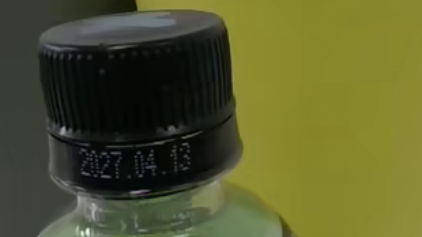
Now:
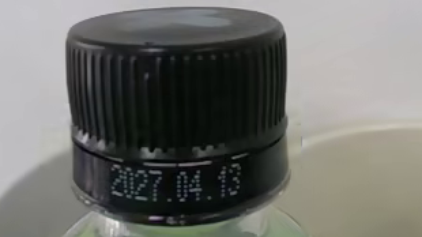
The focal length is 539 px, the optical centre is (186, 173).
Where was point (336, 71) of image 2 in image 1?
out of view
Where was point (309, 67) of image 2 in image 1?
out of view
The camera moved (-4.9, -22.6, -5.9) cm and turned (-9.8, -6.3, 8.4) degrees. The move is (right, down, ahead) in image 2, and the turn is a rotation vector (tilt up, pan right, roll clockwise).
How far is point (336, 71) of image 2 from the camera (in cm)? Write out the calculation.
Match in image 1: out of view, so can't triangulate
Depth by eye ≈ 36.9 cm
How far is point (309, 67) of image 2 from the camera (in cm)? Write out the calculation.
Match in image 1: out of view, so can't triangulate
Depth by eye ≈ 37.5 cm
